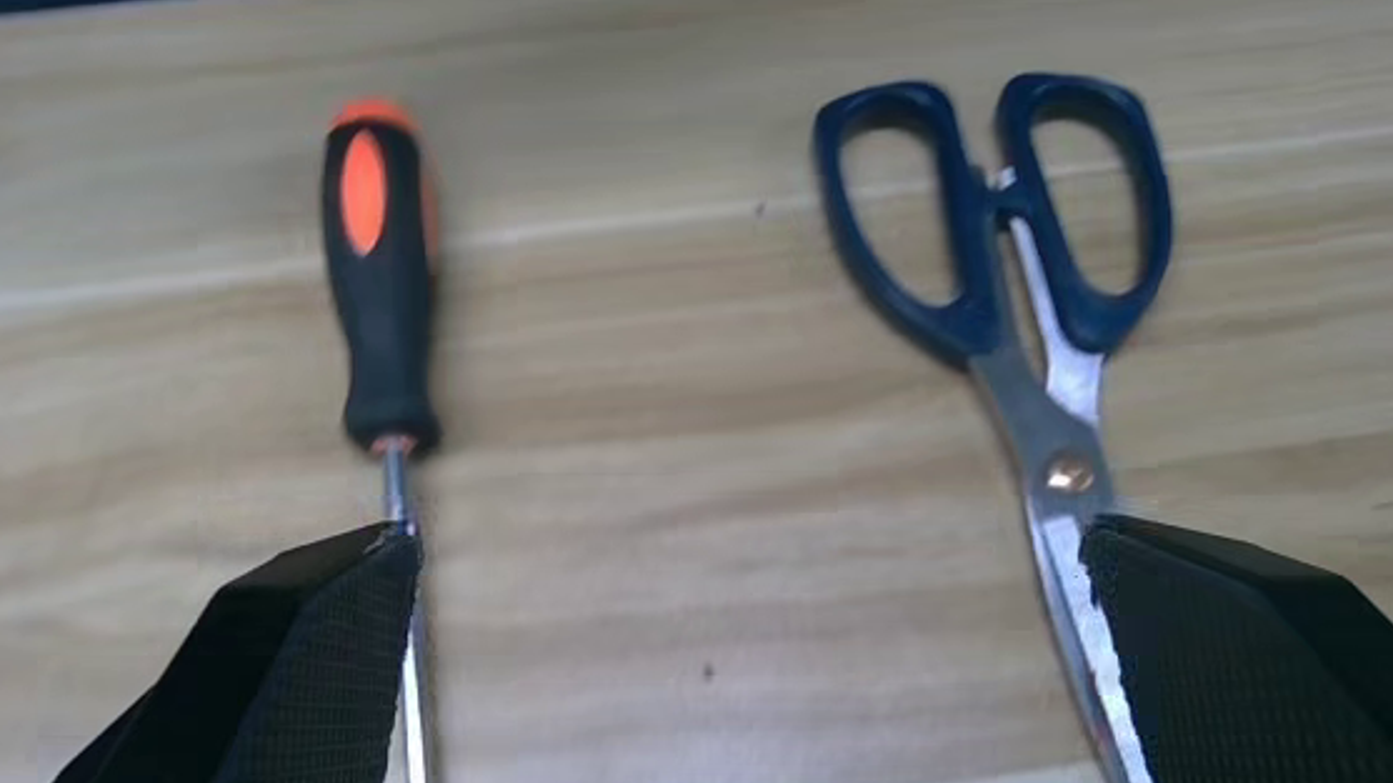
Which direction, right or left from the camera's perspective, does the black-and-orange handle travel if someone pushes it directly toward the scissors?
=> Right
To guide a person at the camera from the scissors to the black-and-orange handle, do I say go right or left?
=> Left
